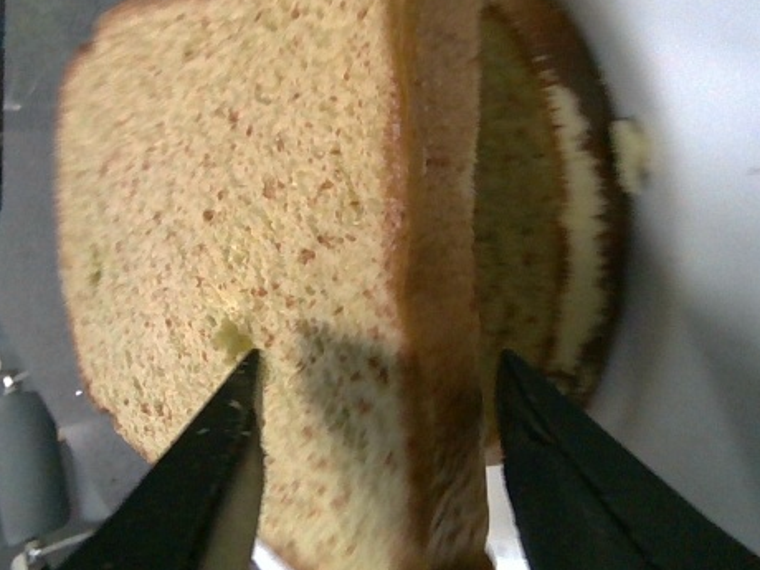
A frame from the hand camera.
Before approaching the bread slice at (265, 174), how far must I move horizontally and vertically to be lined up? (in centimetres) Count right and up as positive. [-1.6, 1.9]
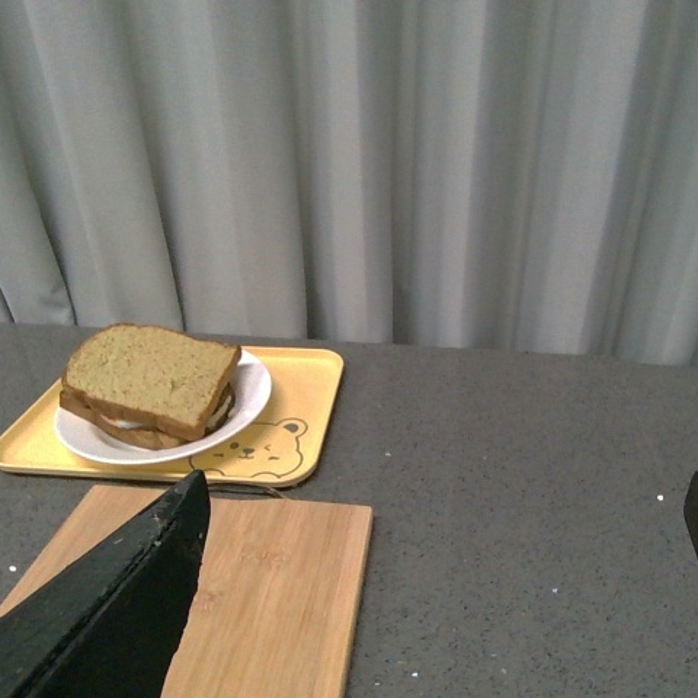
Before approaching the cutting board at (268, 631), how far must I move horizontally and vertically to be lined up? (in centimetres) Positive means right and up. [-8.3, -26.0]
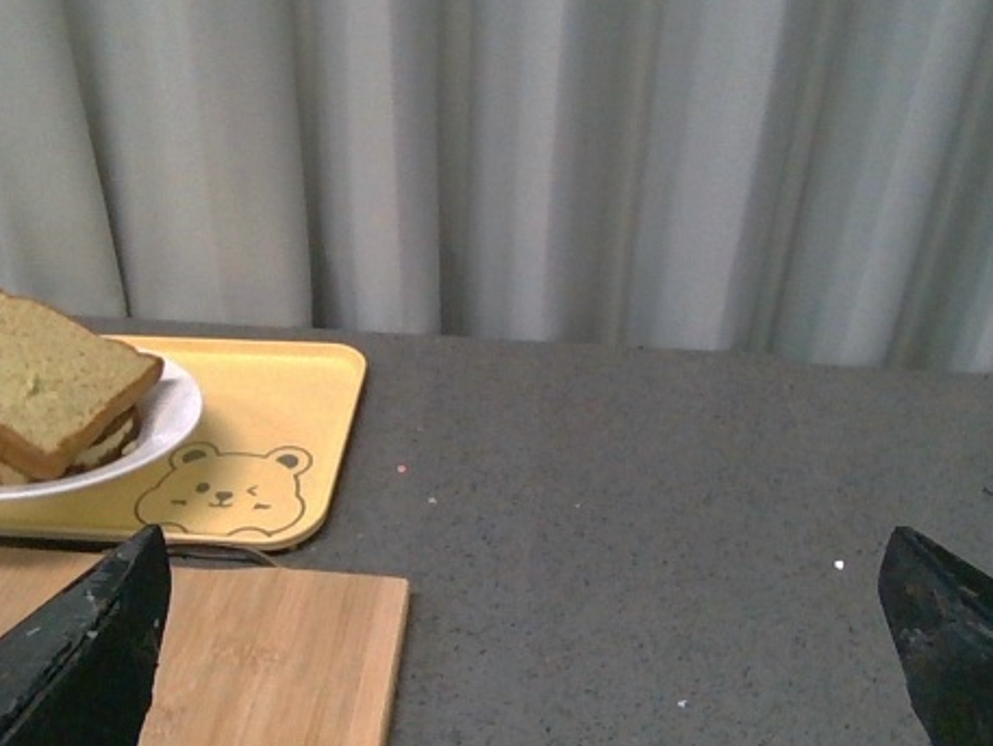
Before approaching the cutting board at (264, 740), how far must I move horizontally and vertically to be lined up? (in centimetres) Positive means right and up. [-8.3, -26.2]
